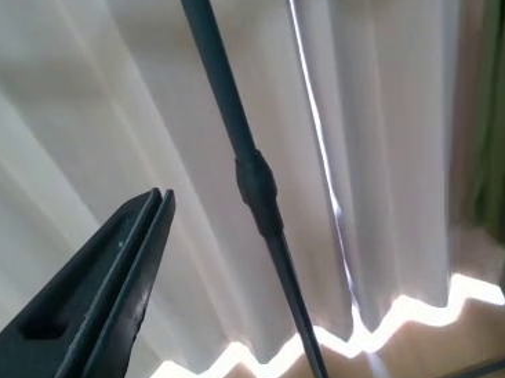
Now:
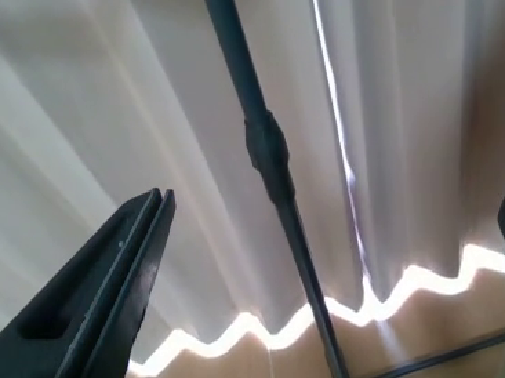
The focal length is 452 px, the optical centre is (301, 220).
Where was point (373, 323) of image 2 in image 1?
[363, 354]
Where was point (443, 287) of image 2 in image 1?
[432, 318]
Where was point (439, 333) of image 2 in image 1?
[428, 364]
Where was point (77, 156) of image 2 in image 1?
[74, 191]
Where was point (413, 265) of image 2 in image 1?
[402, 295]
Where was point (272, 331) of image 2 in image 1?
[262, 361]
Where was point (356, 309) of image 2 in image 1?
[346, 340]
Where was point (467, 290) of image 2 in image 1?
[455, 321]
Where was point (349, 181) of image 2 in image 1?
[336, 215]
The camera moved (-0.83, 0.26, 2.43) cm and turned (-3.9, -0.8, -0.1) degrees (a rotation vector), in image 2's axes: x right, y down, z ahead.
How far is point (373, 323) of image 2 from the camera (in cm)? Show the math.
In image 1: (363, 354)
Lens distortion: small
Corrected for the turn = (363, 354) rotated by (3.9, 0.8, 0.1) degrees = (368, 321)
Disparity in x = 368 − 373 = -5 px, too small to triangulate
Depth ≈ 108.2 cm
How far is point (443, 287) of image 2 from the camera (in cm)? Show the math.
In image 1: (432, 318)
Lens distortion: small
Corrected for the turn = (432, 318) rotated by (3.9, 0.8, 0.1) degrees = (437, 287)
Disparity in x = 437 − 443 = -6 px, too small to triangulate
Depth ≈ 110.1 cm
